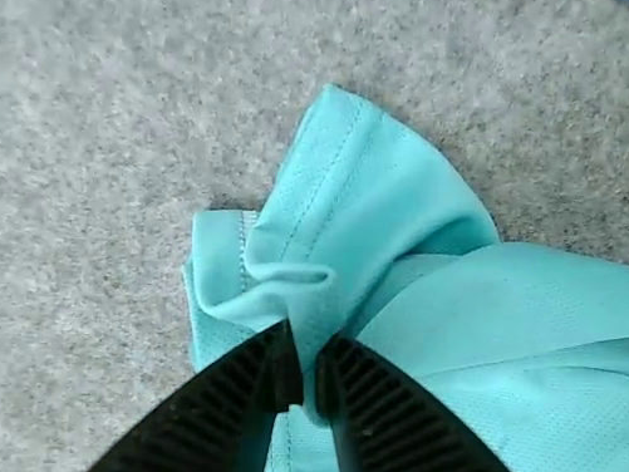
Is the surface at (428, 291) less than 10 centimetres away from where the picture was taken? no
Report the depth value at the surface at (471, 313). Use a full sentence. In this image, the depth of the surface at (471, 313) is roughly 15.0 centimetres.
The surface at (96, 157) is how far from the camera? Use a full sentence. The depth of the surface at (96, 157) is 17.0 centimetres.
Measure the straight-line distance from the surface at (627, 83) to the surface at (471, 313). Use a full sentence. The surface at (627, 83) and the surface at (471, 313) are 7.8 centimetres apart.
Verify: the surface at (63, 437) has smaller depth from the camera than the surface at (10, 106). no
What distance is the surface at (627, 83) from the camera at? Use a full sentence. The surface at (627, 83) lies at roughly 15.8 centimetres from the camera.
